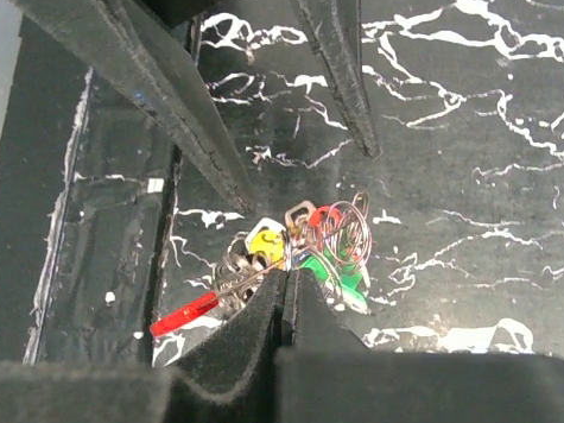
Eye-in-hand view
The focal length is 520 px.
The spot at (75, 21) has a depth from the camera of 0.13 m.
Relative to the camera, the spot at (135, 133) sits at a depth of 0.35 m.
The spot at (315, 100) has a depth from the camera of 0.33 m.
